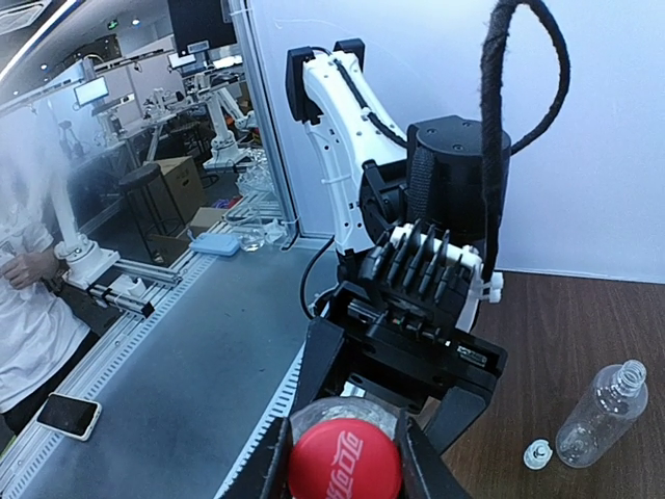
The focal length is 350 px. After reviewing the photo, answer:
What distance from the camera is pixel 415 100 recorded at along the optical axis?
55.9cm

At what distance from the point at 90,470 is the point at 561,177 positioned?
3.071 feet

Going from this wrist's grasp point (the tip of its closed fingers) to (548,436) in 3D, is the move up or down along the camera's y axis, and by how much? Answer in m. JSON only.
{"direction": "down", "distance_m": 0.189}

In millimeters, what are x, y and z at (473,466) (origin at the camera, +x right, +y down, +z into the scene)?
(166, 267, 353)

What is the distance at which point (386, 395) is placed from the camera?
194 mm

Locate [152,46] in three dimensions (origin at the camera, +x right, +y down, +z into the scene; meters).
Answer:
(-2.075, -2.253, 3.128)

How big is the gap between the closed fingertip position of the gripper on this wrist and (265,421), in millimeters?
425

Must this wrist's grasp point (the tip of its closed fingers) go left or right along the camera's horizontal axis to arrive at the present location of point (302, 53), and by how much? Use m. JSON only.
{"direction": "left", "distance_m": 0.040}

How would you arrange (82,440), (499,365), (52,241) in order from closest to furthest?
(499,365)
(82,440)
(52,241)

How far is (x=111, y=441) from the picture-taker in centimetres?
43.3

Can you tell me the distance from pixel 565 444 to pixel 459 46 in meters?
0.583

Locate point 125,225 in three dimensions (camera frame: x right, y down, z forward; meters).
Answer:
(-1.967, -0.210, 2.862)

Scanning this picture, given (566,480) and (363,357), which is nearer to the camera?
(363,357)

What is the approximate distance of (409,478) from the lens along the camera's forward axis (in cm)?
7.1

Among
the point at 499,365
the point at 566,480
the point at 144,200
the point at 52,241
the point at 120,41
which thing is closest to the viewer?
the point at 499,365

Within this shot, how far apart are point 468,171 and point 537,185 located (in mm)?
491

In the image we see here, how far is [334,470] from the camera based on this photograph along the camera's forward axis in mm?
76

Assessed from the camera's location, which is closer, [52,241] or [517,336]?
[517,336]

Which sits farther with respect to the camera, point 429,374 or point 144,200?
point 144,200

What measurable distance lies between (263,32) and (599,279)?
0.797 meters

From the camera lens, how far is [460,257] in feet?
0.390

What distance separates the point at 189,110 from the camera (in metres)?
3.352

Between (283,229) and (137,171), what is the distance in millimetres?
1983

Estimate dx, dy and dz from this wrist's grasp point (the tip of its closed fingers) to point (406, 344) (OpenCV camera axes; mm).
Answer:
(32, -8, 73)

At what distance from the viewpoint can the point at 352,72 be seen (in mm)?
341

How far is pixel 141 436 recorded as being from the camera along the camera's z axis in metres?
0.443

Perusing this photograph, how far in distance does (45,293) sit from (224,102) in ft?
2.984
